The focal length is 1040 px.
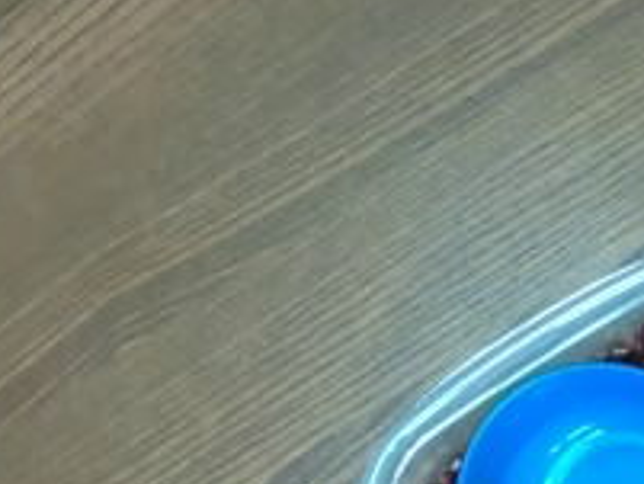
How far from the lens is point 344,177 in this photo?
431 millimetres

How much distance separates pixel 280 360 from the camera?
42.1cm

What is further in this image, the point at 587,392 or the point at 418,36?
the point at 418,36

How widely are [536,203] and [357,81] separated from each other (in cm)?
9.4

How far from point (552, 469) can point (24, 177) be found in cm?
28.2

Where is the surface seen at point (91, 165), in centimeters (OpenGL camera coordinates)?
(-9.9, 3.2, -47.6)

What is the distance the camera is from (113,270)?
45.8cm

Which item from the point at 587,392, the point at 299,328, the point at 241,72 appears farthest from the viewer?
the point at 241,72

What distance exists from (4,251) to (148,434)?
0.111 metres

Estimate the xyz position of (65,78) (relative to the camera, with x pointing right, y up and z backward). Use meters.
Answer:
(-0.113, 0.072, -0.493)

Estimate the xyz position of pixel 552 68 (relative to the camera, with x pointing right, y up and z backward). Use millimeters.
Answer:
(92, 68, -412)

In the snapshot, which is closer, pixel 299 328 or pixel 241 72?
pixel 299 328

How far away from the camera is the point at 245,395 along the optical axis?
0.422 m

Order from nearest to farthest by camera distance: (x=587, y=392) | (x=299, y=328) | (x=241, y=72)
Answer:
(x=587, y=392)
(x=299, y=328)
(x=241, y=72)

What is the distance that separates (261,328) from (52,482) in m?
0.109

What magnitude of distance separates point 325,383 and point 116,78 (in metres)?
0.172

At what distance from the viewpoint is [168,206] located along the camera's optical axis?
457 millimetres

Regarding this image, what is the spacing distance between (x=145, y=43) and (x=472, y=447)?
0.258m

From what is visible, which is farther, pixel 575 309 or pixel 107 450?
pixel 107 450

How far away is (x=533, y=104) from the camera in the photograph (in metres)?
0.411

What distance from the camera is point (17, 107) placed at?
0.498 metres

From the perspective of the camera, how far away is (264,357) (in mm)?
423

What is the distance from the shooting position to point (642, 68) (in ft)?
1.308
